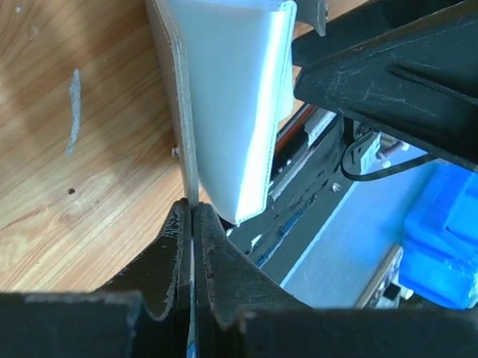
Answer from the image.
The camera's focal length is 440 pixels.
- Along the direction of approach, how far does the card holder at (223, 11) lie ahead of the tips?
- About 4.9 cm.
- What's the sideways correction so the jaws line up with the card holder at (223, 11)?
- 1.0 cm to the right.
